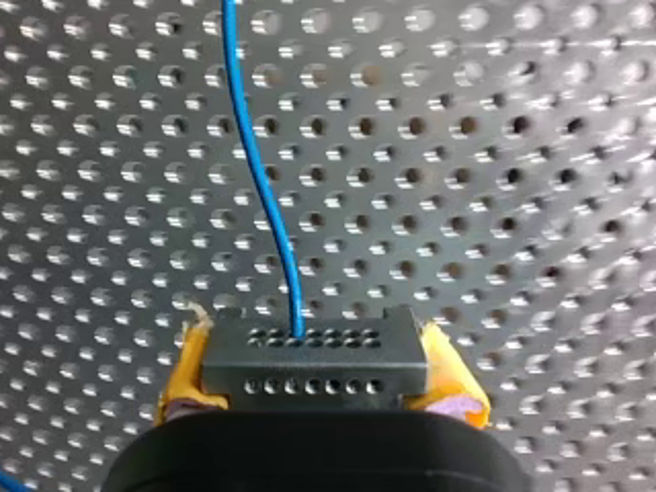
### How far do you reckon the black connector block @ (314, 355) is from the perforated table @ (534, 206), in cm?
17.4 cm.

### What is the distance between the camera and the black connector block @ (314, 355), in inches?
4.3 in.

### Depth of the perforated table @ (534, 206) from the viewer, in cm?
25.6 cm.

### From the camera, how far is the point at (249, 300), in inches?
11.0 in.

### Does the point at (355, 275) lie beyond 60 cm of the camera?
No.

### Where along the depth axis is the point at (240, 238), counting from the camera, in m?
0.274 m.

